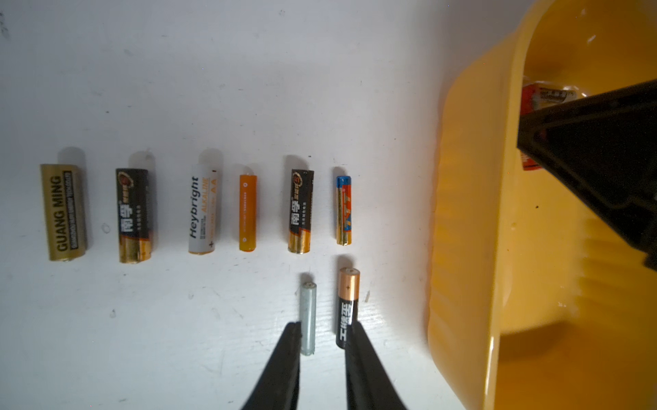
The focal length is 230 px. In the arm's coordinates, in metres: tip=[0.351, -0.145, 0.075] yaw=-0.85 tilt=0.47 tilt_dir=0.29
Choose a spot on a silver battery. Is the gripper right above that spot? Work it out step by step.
Silver battery: at (307, 305)
Where the gripper would land: (307, 276)
Error right in the picture ≈ 0.000 m
Error up in the picture ≈ -0.016 m
Picture right, in the arm's axes = (cos(yaw), sin(yaw)) = (cos(-0.85), sin(-0.85)) = (0.660, -0.751)
Picture up, in the arm's axes = (-sin(yaw), cos(yaw)) = (0.751, 0.660)
Move = error right · picture right + error up · picture up = 0.000 · (0.660, -0.751) + (-0.016) · (0.751, 0.660) = (-0.012, -0.011) m
Target = tip + move = (0.351, -0.145) + (-0.012, -0.011) = (0.339, -0.156) m
Distance to move = √((-0.012)² + (-0.011)²) = 0.016 m
Lined up (within 0.02 m)? 0.016 < 0.02, so yes
